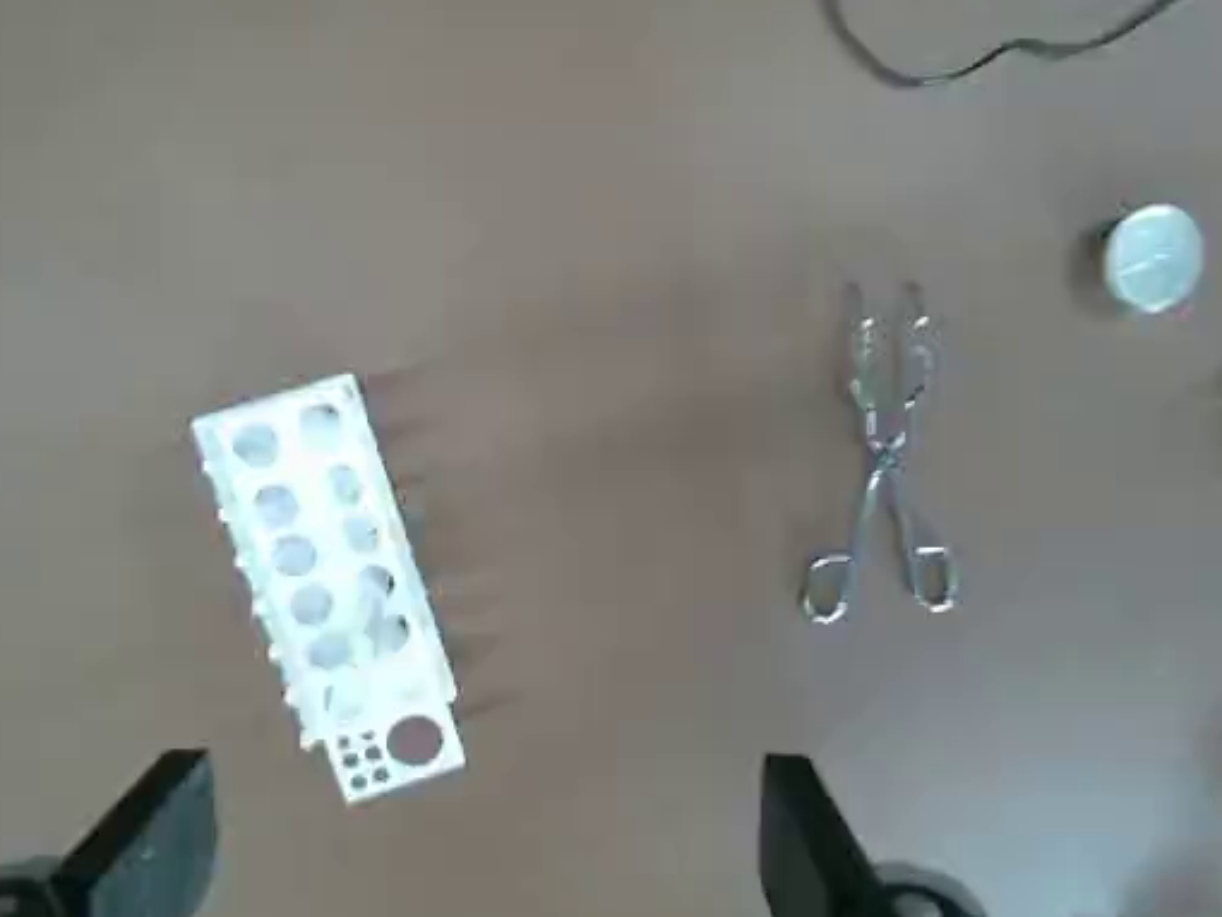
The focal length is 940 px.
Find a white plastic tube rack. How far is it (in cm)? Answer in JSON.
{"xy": [330, 584], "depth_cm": 49.4}
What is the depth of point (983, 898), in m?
0.701
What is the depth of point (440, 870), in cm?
63.4
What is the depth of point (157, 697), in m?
0.587
